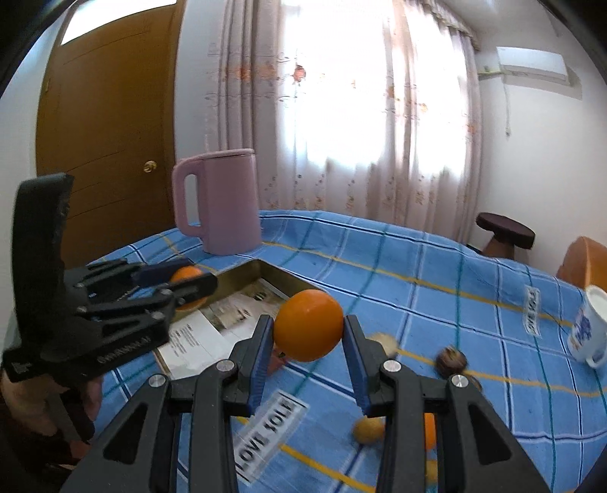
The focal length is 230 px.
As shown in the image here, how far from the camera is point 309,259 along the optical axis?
1.449ft

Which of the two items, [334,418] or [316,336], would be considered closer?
[316,336]

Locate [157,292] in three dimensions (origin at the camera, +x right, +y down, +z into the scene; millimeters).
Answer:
(-97, 21, 130)

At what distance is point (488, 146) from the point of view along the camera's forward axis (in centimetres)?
159.7

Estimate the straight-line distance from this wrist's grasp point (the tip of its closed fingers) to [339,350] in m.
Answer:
0.139

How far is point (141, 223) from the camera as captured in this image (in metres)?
0.898

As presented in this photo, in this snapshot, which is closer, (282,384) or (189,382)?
(189,382)

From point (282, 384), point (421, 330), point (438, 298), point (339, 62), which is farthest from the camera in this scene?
point (339, 62)

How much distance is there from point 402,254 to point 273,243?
273 millimetres

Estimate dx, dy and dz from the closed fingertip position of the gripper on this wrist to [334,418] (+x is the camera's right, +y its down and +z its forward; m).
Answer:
(0.024, 0.103, 0.042)

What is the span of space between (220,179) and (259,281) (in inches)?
8.46

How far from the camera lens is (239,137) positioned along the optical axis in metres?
0.880

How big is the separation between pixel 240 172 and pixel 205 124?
2.056 feet

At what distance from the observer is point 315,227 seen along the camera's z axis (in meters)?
0.485

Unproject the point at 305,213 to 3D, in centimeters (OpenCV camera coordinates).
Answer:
(0.0, -10.9, 52.6)

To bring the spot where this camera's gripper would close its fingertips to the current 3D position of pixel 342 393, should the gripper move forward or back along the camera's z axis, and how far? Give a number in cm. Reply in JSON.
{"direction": "forward", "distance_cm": 6.7}

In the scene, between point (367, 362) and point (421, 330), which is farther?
point (421, 330)

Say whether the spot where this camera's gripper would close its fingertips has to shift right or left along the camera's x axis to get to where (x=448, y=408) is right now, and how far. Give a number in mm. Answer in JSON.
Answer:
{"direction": "right", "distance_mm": 48}

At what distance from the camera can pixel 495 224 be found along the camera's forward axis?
1411mm

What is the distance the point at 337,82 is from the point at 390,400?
135.8 centimetres

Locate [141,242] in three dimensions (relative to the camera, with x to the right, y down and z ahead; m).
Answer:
(-0.387, -0.045, 0.448)

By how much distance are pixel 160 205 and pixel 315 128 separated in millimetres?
851

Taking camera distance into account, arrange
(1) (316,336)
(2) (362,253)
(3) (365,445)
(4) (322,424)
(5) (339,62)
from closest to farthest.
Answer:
(1) (316,336) < (3) (365,445) < (4) (322,424) < (2) (362,253) < (5) (339,62)

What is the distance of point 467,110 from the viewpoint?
139.1 centimetres

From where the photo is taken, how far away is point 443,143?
1.479 m

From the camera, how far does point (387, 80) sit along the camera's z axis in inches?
40.00

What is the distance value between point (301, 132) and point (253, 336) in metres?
1.117
